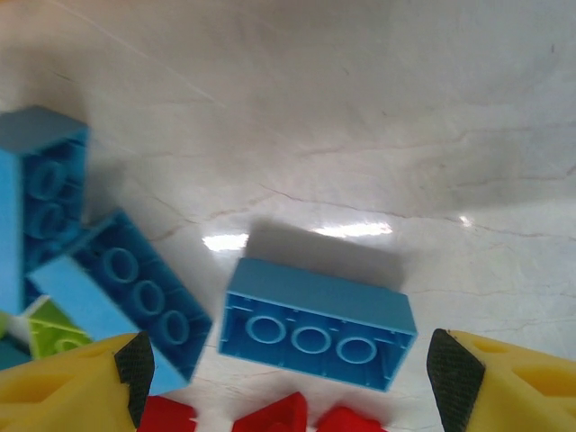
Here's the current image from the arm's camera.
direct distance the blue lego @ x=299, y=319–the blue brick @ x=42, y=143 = 96 mm
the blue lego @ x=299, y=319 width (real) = 36 mm
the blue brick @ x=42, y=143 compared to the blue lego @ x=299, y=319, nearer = the blue brick
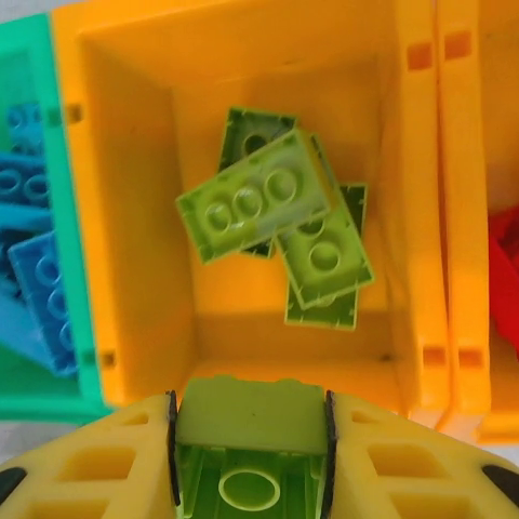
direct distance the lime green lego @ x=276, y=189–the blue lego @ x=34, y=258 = 119 mm
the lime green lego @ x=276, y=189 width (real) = 32 mm
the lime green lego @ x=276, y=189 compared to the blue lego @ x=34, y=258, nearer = the lime green lego
